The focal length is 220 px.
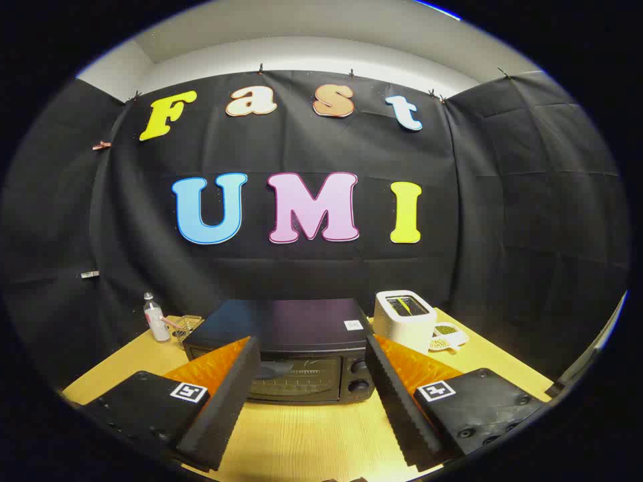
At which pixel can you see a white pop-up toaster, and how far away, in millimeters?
[404, 313], 464 millimeters

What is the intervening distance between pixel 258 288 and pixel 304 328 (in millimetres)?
533

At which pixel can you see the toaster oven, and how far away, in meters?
(291,348), 0.274 meters

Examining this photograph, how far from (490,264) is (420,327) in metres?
0.825

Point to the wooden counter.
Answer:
(305, 434)

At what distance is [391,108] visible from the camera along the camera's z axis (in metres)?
0.902

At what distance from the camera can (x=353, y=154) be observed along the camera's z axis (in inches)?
34.35

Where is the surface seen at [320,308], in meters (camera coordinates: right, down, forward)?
(-0.001, 0.158, 0.431)

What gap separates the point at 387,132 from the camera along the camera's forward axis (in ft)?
2.960

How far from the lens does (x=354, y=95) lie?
86.0 cm

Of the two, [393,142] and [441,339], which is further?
[393,142]

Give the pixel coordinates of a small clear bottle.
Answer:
(155, 320)

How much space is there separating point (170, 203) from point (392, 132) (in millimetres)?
1075

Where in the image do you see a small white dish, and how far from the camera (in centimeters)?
(451,333), 51.9 centimeters

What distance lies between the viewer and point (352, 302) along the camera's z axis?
46.2 cm

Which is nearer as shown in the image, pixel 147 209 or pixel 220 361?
pixel 220 361

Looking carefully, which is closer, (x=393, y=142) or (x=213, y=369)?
(x=213, y=369)

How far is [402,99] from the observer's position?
2.995ft

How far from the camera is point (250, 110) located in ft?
2.551

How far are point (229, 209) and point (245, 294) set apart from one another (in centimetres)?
39.2

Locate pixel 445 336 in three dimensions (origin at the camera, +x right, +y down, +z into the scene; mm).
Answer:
(361, 308, 502)

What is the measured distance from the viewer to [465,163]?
37.62 inches

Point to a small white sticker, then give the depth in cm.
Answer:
[352, 325], 34.5 cm
